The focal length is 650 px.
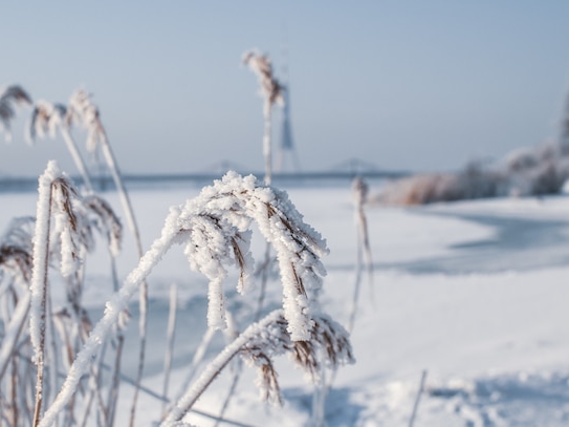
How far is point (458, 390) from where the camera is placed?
2.42 m

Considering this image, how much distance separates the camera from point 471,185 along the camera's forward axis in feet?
64.2

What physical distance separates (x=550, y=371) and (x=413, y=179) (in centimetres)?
1697

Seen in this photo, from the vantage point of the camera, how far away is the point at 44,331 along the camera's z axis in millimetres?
704

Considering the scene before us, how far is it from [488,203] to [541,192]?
14.0 feet

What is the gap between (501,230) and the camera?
1037cm

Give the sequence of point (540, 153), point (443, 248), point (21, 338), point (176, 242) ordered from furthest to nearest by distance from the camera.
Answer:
point (540, 153)
point (443, 248)
point (21, 338)
point (176, 242)

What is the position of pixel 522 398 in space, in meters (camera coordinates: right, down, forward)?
(0.86, 0.67, 2.36)

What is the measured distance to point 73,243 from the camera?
0.68 metres

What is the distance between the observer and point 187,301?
15.9 feet

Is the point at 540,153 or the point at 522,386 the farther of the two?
the point at 540,153

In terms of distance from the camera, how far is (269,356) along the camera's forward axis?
0.81m

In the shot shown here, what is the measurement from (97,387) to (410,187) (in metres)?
17.7

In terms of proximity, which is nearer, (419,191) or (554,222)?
(554,222)

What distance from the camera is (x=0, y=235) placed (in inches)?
43.7

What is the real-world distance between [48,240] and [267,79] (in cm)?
99

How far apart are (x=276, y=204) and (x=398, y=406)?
78.6 inches

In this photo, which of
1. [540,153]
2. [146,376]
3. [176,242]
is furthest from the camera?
[540,153]

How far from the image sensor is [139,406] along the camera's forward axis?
8.00 ft

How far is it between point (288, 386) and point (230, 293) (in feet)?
7.17

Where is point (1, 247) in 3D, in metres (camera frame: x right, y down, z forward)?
(-0.47, 0.06, 1.09)

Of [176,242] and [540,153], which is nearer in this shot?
[176,242]

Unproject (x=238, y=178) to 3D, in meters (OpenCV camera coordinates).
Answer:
(-0.04, -0.03, 0.55)
